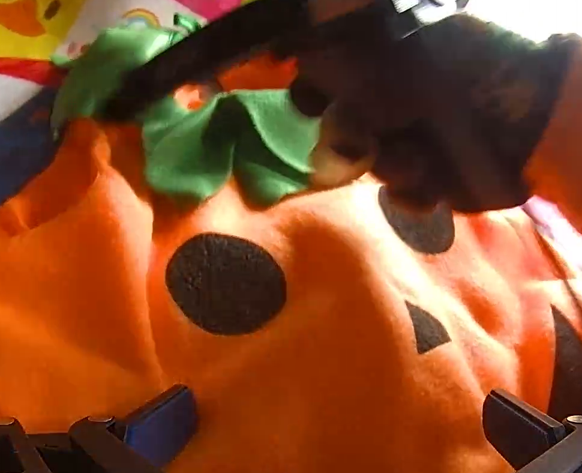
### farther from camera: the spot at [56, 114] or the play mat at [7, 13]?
play mat at [7, 13]

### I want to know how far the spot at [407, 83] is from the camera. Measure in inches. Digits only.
6.8

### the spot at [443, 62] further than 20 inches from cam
No.

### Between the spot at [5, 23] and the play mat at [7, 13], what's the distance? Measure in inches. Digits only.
0.7

